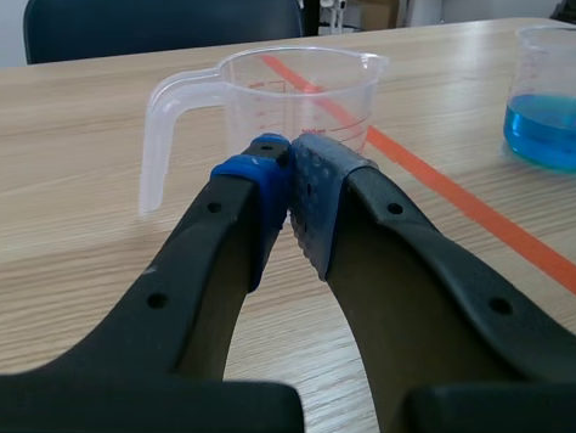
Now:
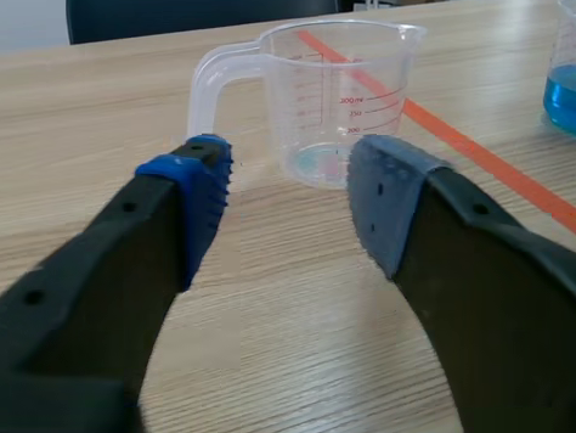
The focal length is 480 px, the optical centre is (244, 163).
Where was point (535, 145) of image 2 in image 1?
[497, 175]
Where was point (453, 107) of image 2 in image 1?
[416, 135]
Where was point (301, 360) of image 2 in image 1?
hidden
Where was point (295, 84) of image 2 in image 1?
[255, 114]
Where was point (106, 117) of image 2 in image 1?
[59, 142]
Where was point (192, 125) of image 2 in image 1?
[147, 155]
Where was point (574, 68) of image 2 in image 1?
[532, 98]
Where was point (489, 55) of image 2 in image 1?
[449, 82]
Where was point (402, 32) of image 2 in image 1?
[365, 61]
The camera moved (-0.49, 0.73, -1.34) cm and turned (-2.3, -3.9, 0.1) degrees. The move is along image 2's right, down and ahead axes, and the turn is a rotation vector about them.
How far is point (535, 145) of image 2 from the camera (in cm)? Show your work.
Same point in image 1: (497, 175)
Lens distortion: small
With the camera's turn undone = (497, 175) rotated by (2.3, 3.9, -0.1) degrees = (540, 155)
Parallax in y = 155 - 145 = 10 px
Pixels from centre = 155 - 163 = -8 px
Depth = (focal length * move down - pixels from centre * move ahead) / parallax = (480 * 0.73 - (-8) * (-1.34)) / 10 = (350.4 - 10.72) / 10 = 339.68 / 10 = 34.0 cm
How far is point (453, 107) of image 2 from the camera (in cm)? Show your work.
Same point in image 1: (416, 135)
Lens distortion: small
With the camera's turn undone = (416, 135) rotated by (2.3, 3.9, -0.1) degrees = (454, 114)
Parallax in y = 114 - 107 = 7 px, too small to triangulate
Depth by eye ≈ 39.4 cm
